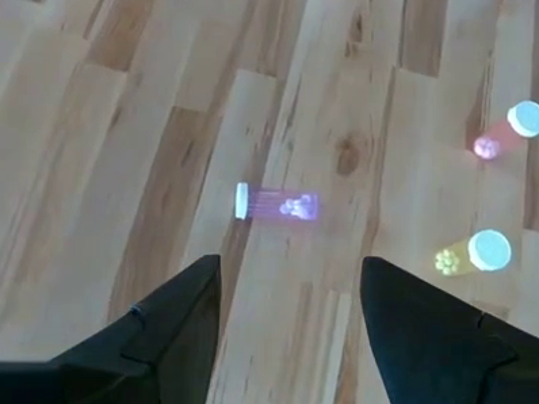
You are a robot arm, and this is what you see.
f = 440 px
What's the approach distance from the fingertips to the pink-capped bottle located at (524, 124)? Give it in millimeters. 226
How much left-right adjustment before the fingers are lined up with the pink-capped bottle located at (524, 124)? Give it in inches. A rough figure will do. right by 7
